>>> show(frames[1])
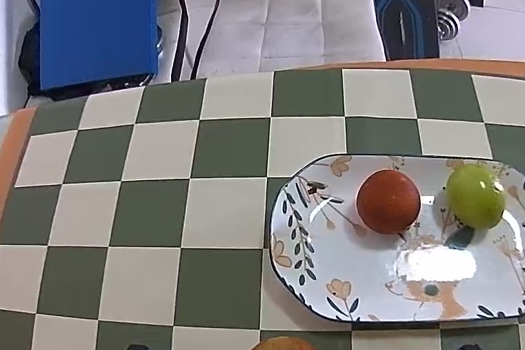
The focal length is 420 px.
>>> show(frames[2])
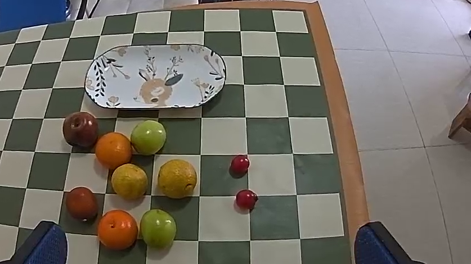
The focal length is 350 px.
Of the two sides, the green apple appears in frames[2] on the left.
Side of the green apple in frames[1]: right.
